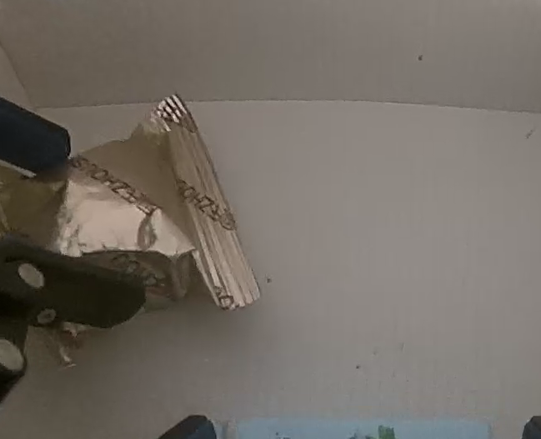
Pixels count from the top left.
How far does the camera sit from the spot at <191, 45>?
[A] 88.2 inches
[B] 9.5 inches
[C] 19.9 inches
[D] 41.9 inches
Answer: B
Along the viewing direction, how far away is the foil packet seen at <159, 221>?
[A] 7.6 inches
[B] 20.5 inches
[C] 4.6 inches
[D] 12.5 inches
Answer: A
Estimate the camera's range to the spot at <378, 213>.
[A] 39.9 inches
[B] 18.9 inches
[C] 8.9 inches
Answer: C
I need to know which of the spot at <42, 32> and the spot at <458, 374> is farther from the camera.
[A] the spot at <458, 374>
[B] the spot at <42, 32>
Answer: B
